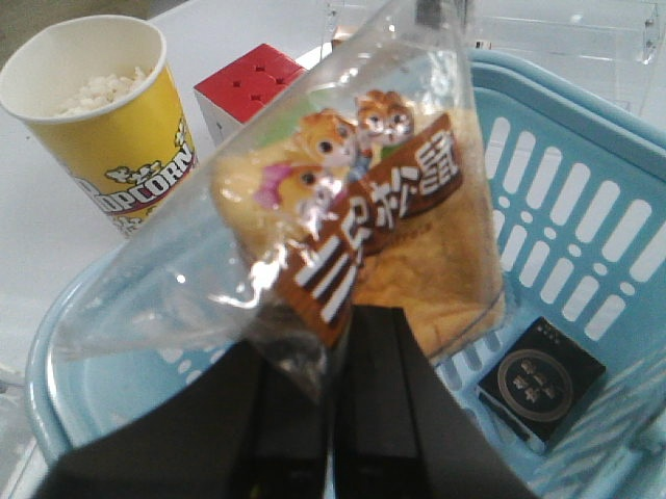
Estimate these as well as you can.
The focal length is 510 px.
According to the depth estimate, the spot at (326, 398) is 3.4 in from the camera.
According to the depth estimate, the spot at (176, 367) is 12.1 in from the camera.
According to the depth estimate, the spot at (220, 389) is 3.1 in from the camera.
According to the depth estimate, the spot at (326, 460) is 2.9 in from the camera.
